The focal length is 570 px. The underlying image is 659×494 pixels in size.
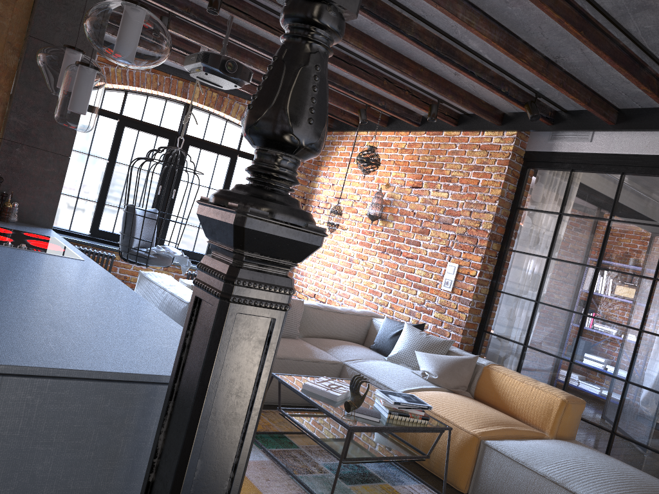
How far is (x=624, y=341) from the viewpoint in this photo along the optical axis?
4098 millimetres

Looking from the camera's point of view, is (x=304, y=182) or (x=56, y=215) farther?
(x=56, y=215)

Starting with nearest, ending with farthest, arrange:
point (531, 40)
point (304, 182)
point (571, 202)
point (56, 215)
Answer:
point (531, 40)
point (571, 202)
point (304, 182)
point (56, 215)

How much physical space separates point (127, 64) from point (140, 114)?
4263 centimetres

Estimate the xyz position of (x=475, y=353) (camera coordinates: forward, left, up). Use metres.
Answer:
(5.07, -1.29, -0.91)

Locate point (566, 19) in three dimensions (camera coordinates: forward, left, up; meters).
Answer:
(2.86, -1.19, 1.16)

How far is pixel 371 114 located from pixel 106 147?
3942cm

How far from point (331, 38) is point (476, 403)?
10.9 feet

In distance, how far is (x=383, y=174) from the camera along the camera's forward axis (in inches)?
245

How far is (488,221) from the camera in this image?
5.00m

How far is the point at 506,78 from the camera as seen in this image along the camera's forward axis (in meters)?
4.19

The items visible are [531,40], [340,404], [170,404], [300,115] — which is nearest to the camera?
[300,115]

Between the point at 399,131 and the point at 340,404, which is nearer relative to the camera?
the point at 340,404

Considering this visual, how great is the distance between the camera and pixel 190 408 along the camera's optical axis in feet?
3.46

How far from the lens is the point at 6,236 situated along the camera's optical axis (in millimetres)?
2934

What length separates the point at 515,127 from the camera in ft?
16.1

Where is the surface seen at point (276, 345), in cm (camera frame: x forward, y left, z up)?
(112, 10, -19)

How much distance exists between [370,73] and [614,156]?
80.0 inches

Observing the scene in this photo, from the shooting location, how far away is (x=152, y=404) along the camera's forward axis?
4.40 ft

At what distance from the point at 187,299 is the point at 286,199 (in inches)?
109

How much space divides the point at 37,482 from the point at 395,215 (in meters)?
5.00

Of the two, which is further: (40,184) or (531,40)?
(40,184)

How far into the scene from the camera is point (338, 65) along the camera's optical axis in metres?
4.56
